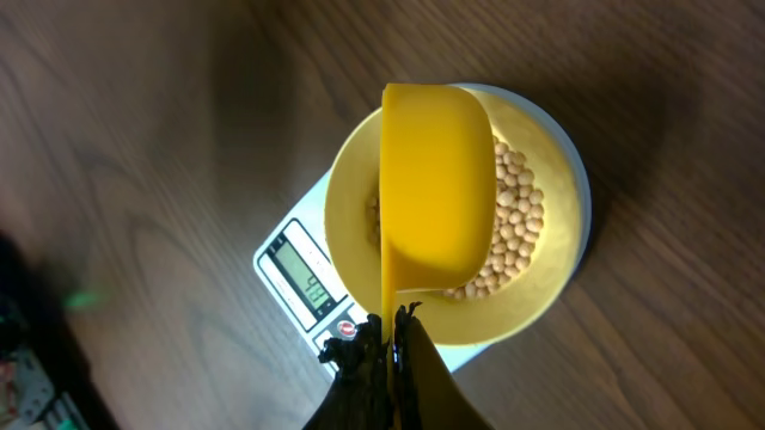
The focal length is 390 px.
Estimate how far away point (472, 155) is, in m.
0.100
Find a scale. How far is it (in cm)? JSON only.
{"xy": [295, 272], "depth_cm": 28.2}
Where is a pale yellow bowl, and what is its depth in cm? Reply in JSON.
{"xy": [482, 320], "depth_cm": 18.7}
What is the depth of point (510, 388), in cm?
24.9
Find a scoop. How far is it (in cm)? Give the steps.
Position in the image: (436, 143)
Edge pixels: (380, 211), (494, 211)
Apparent size = 494 - 380 = 114 px
Real size ≈ 3.0 cm
Depth = focal length * real size / apparent size = 390 * 3.0 / 114 = 10.3 cm
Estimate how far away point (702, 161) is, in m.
0.209
